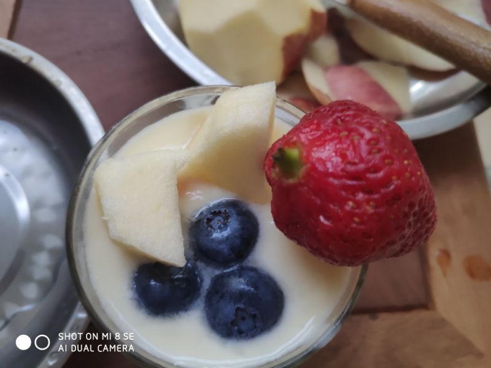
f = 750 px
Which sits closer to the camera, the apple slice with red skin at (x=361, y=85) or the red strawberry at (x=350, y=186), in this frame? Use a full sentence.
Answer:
Of the apple slice with red skin at (x=361, y=85) and the red strawberry at (x=350, y=186), the lower depth value goes to the red strawberry.
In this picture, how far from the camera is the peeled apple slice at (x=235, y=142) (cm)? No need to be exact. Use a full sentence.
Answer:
The peeled apple slice at (x=235, y=142) sits 16 cm from the camera.
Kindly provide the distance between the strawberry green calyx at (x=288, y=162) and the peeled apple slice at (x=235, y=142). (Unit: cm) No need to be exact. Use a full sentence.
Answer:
The actual distance between the strawberry green calyx at (x=288, y=162) and the peeled apple slice at (x=235, y=142) is close to 2 cm.
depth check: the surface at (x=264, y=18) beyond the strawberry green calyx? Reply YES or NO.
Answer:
YES
